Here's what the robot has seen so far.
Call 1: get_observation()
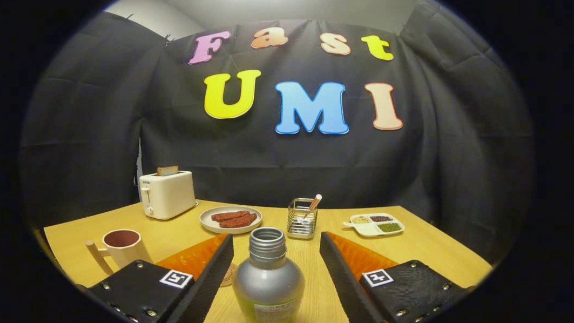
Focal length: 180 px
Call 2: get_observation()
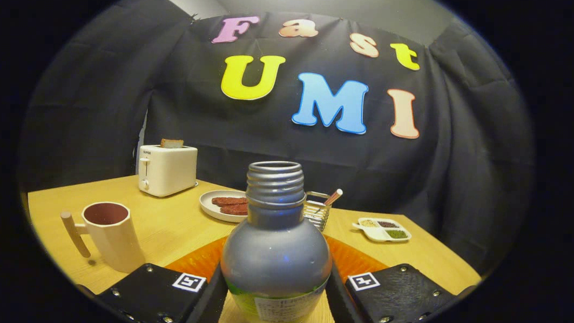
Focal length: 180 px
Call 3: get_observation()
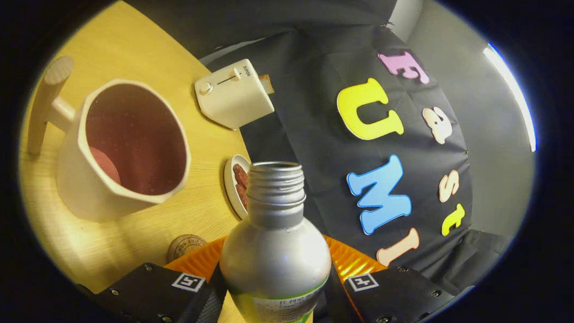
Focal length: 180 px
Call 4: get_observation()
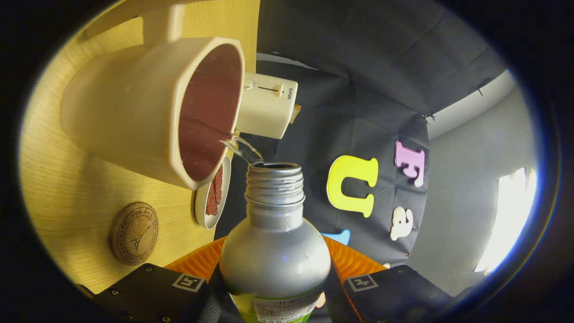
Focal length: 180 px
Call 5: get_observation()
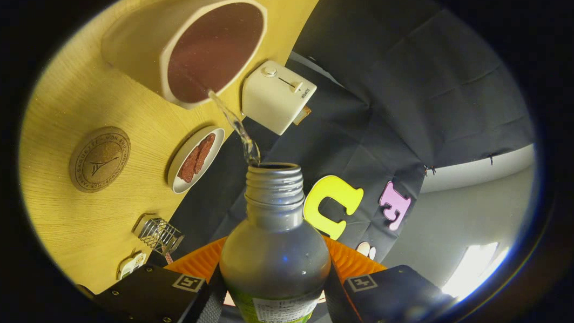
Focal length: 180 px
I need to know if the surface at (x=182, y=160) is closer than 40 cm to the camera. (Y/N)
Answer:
Y
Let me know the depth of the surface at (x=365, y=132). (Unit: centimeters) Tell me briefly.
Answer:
Maybe 92.7 cm.
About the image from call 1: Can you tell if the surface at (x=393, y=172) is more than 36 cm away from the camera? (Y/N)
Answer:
Y
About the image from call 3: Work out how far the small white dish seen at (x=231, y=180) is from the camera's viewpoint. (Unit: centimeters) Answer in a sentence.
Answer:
It's roughly 32.6 cm from the lens.
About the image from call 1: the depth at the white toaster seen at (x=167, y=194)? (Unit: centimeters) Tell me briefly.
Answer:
About 47.0 cm.
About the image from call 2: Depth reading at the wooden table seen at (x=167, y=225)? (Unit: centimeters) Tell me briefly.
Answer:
Depth: 28.9 cm.
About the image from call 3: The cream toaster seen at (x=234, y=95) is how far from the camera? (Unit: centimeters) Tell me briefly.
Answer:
About 36.3 cm.
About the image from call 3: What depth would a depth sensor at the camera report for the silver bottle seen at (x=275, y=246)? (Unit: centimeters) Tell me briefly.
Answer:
Looks like 7.7 cm.
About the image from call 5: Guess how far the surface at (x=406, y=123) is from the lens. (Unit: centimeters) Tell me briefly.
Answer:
Close to 88.9 cm.
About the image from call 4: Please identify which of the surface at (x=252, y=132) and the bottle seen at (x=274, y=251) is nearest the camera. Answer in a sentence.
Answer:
I'd say the bottle seen at (x=274, y=251).
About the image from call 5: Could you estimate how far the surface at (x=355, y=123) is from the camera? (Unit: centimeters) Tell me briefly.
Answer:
90.9 cm or so.
